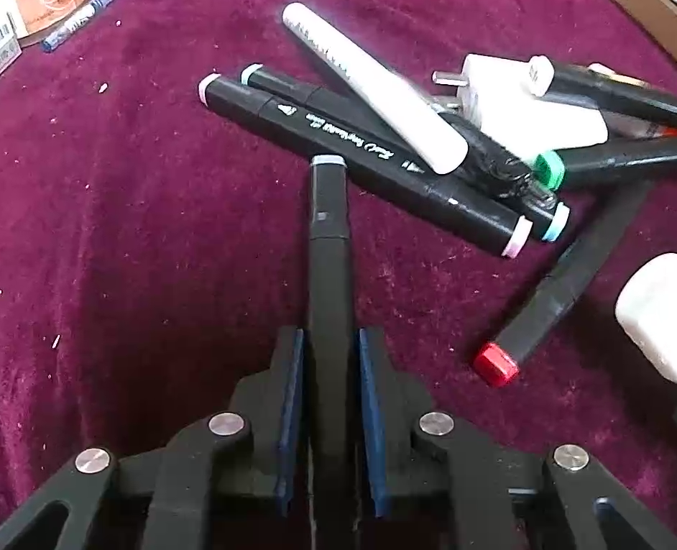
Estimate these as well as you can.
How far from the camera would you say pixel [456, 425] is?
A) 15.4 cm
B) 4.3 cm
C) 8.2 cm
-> C
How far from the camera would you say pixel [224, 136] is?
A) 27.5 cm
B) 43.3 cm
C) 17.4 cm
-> C
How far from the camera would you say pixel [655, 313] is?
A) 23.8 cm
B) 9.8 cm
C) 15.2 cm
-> B
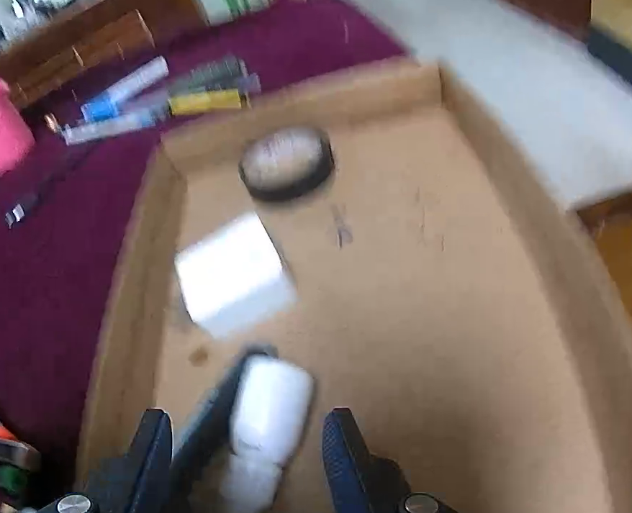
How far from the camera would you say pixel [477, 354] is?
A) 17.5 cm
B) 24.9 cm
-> A
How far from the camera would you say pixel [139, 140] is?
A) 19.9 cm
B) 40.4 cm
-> B
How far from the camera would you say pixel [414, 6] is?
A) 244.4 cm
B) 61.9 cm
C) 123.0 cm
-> A
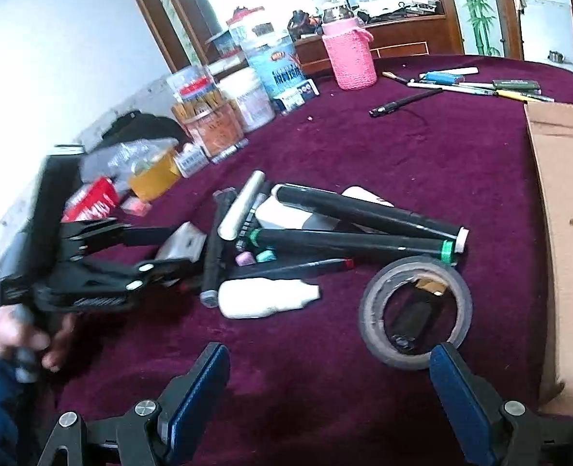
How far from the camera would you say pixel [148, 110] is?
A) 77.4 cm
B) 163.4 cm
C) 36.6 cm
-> B
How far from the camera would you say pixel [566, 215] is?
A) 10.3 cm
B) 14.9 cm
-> B
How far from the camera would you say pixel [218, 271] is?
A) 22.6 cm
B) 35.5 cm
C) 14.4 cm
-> A
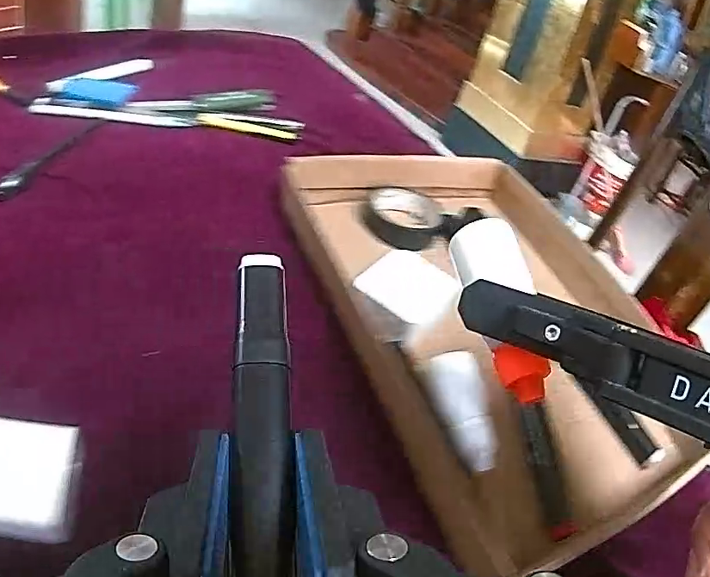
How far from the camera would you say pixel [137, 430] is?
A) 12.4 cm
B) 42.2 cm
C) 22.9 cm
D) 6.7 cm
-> C
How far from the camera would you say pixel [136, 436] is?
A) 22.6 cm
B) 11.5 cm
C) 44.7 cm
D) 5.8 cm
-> A
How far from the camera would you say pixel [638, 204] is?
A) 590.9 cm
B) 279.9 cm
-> B
